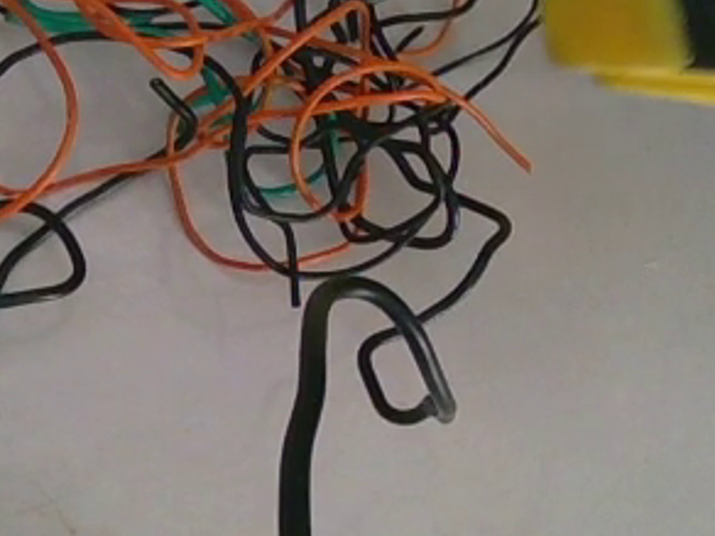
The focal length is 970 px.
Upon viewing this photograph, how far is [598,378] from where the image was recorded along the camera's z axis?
0.25 metres

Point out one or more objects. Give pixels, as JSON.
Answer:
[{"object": "black cable", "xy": [292, 444]}]

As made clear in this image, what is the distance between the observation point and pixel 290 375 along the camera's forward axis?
0.22m

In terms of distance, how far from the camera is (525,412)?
0.24m

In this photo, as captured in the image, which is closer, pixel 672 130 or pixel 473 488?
pixel 473 488

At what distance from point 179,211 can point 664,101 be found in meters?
0.14

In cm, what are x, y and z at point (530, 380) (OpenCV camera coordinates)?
(4.2, 2.8, 24.3)

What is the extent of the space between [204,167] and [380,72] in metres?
0.05

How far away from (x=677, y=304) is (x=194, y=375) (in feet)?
0.43

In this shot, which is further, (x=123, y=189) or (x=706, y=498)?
(x=706, y=498)

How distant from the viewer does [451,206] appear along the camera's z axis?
0.24 meters

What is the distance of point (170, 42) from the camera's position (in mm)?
221

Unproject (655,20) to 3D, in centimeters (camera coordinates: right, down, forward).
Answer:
(4.9, -4.1, 16.3)

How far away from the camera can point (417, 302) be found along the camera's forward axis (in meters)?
0.24

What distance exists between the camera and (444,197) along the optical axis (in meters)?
0.24

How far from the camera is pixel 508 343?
24.3cm

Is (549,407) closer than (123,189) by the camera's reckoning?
No

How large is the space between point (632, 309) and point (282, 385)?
0.322 feet
